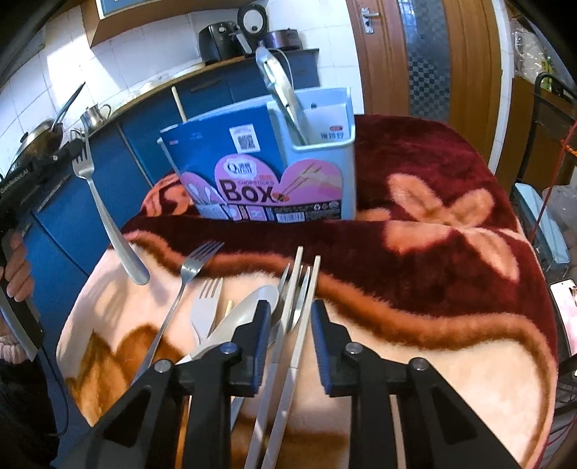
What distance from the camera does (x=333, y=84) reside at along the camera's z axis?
1138 mm

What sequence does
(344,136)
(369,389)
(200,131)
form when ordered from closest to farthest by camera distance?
(369,389), (200,131), (344,136)

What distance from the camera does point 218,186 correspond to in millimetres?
196

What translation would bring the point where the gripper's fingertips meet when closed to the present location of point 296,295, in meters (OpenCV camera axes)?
(0.004, -0.004, 0.026)

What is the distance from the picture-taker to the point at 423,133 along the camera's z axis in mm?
291

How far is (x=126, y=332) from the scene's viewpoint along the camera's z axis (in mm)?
169

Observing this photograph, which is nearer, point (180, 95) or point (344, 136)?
point (344, 136)

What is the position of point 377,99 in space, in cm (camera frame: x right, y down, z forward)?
(53.9, -92.3, 104.3)

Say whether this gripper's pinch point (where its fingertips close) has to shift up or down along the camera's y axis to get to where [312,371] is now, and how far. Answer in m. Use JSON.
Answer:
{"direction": "down", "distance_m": 0.038}

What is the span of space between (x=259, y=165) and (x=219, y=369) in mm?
148

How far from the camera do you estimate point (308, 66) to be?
3.310 ft

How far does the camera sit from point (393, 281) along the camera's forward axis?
14.9 cm

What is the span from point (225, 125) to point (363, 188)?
16.2cm

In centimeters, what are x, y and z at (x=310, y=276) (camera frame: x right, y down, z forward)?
(1.6, 2.0, 16.7)

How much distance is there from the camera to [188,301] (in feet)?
0.585

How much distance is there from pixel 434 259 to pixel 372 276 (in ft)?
0.182

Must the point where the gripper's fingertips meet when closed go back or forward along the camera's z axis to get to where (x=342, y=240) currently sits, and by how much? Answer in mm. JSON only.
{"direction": "forward", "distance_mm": 54}

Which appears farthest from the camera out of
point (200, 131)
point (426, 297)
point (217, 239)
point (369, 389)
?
point (217, 239)

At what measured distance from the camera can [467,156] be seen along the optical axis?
0.734 feet

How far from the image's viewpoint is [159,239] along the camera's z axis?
24.8cm

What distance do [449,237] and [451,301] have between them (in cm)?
6.3

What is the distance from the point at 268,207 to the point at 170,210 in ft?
0.689

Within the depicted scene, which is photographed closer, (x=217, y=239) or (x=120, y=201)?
(x=217, y=239)

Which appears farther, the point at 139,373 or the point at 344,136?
the point at 344,136

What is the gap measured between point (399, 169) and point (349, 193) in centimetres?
10.5

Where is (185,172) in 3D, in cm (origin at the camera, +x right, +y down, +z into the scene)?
(-10.5, -7.9, 19.7)

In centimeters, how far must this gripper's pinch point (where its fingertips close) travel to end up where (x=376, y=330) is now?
5.8
